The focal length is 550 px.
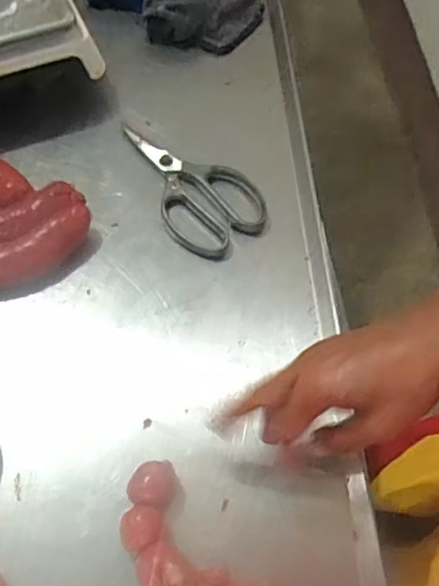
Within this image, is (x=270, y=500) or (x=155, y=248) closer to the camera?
(x=270, y=500)

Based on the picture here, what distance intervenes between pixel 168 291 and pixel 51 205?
13.9 centimetres

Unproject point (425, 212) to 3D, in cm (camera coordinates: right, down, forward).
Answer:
(58.2, -22.1, 171.4)

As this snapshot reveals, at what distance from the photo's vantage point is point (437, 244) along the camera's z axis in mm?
1719

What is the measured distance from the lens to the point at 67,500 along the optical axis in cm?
42.5

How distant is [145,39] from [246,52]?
4.96 inches

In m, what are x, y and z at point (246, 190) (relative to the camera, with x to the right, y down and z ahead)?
(0.025, -0.104, 0.603)

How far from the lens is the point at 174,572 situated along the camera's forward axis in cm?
36.2

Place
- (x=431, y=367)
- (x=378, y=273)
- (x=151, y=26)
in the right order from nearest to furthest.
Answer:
(x=431, y=367), (x=151, y=26), (x=378, y=273)

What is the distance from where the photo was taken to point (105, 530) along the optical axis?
42.1cm

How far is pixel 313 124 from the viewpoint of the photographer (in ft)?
6.53

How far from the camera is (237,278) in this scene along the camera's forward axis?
0.54 meters

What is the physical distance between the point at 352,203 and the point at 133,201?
133.1cm

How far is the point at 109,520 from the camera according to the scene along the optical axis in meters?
0.43

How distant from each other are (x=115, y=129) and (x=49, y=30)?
11.3cm

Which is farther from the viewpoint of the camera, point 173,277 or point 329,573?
point 173,277

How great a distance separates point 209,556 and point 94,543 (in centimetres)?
9.3

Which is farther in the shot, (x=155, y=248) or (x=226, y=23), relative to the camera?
(x=226, y=23)

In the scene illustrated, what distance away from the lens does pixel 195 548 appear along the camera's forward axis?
41.1 centimetres

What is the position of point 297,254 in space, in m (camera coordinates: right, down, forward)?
(0.073, -0.035, 0.563)

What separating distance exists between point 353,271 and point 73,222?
1321 mm

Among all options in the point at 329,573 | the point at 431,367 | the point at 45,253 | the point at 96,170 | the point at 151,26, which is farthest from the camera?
the point at 151,26

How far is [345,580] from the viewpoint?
1.359ft
